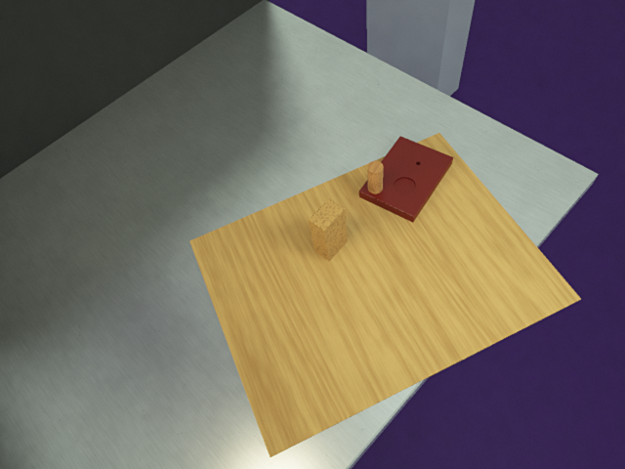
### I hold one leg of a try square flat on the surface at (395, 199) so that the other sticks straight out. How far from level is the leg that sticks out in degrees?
90

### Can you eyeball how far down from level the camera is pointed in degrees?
58

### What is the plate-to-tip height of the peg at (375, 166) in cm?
4.7

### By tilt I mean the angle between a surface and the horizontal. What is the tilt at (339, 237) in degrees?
90

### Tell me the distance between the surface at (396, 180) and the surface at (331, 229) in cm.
15.6

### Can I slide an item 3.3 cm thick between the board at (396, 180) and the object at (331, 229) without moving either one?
yes

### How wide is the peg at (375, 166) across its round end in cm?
2.1

